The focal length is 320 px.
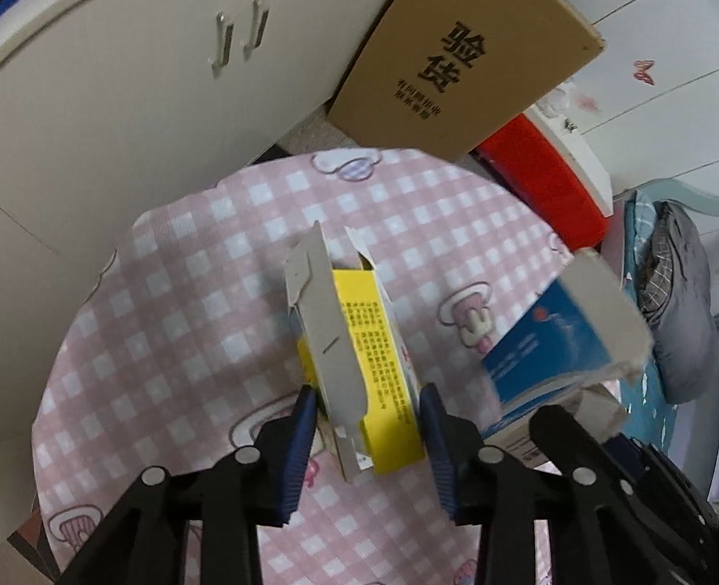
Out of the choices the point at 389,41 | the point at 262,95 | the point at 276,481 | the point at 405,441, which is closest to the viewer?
the point at 276,481

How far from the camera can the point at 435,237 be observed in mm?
217

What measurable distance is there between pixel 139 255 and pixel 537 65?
0.841 meters

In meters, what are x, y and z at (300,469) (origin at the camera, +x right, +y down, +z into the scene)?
(-0.017, 0.051, 0.082)

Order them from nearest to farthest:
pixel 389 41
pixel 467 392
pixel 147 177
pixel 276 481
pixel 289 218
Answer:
1. pixel 276 481
2. pixel 289 218
3. pixel 467 392
4. pixel 147 177
5. pixel 389 41

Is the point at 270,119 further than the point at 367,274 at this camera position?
Yes

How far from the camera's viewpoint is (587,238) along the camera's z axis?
119.3cm

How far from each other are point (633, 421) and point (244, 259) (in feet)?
4.559

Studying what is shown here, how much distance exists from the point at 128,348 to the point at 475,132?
37.91 inches

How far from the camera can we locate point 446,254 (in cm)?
21.8

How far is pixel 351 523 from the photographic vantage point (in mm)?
156

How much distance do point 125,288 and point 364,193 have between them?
154mm

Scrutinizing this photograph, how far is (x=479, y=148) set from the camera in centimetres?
119.4

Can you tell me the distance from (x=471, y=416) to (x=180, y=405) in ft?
0.597

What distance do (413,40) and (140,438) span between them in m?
0.943

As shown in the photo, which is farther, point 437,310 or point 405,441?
point 437,310

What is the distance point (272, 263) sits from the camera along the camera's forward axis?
0.562ft

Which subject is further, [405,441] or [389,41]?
[389,41]

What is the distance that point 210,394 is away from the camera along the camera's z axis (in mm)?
145

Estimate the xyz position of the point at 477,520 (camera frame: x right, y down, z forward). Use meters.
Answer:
(0.029, 0.055, 0.060)

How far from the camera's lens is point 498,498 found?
57mm

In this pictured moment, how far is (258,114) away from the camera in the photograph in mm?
644

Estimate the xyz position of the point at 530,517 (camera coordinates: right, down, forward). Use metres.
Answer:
(0.037, 0.048, 0.049)
